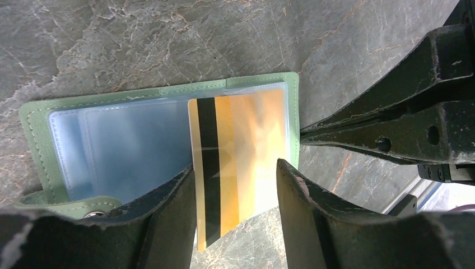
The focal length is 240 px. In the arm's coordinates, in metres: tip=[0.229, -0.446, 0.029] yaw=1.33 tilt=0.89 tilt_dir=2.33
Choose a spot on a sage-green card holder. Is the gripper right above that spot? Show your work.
Sage-green card holder: at (45, 114)
Spot straight below the gripper: (236, 164)
Gap right in the image ≈ -0.091 m
Gap up in the image ≈ 0.035 m
Image right, in the arm's axes = (cos(yaw), sin(yaw)) = (cos(1.33), sin(1.33)) = (0.238, 0.971)
Image up, in the arm's axes = (-sin(yaw), cos(yaw)) = (-0.971, 0.238)
Move = gap right × image right + gap up × image up = -0.091 × (0.238, 0.971) + 0.035 × (-0.971, 0.238) = (-0.056, -0.080) m
Goal = tip + move = (0.229, -0.446) + (-0.056, -0.080) = (0.173, -0.526) m
Length of the move = √((-0.056)² + (-0.080)²) = 0.098 m
Lined up (within 0.02 m)? 0.098 ≥ 0.02, so no
